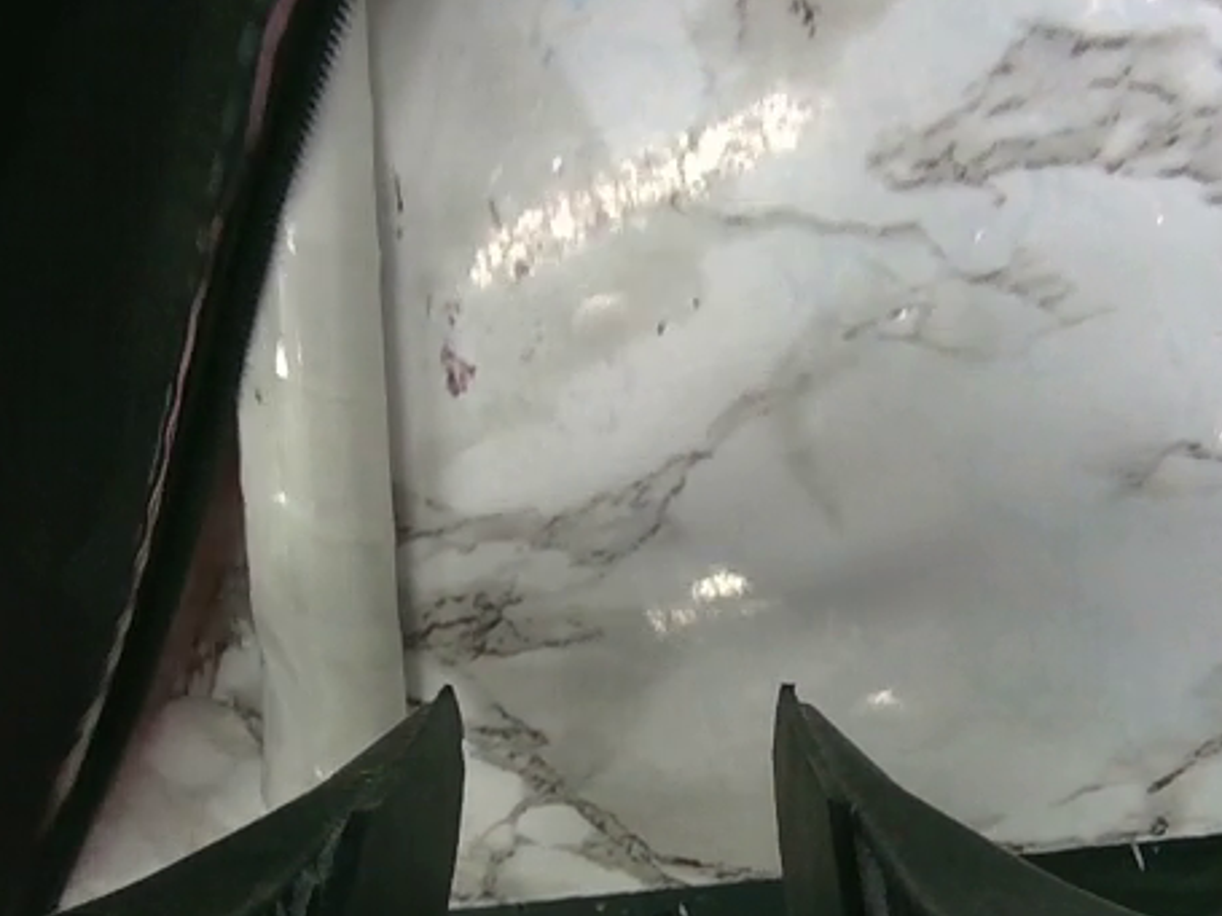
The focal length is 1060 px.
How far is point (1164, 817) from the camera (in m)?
0.170
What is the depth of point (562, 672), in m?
0.203
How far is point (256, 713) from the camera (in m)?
0.237
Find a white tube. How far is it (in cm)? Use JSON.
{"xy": [315, 415], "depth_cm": 17.8}
